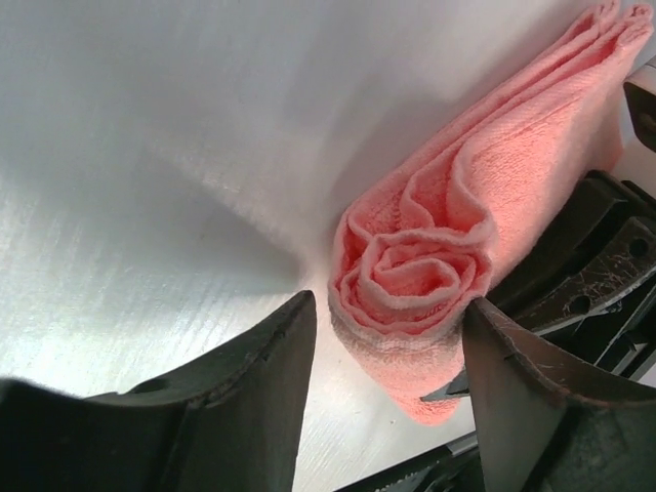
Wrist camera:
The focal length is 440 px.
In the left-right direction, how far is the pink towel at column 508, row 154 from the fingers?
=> right by 42 mm
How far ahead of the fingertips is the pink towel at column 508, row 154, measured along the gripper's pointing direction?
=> about 40 mm
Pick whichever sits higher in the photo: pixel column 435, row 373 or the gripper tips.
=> the gripper tips
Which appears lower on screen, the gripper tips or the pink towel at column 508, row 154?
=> the gripper tips
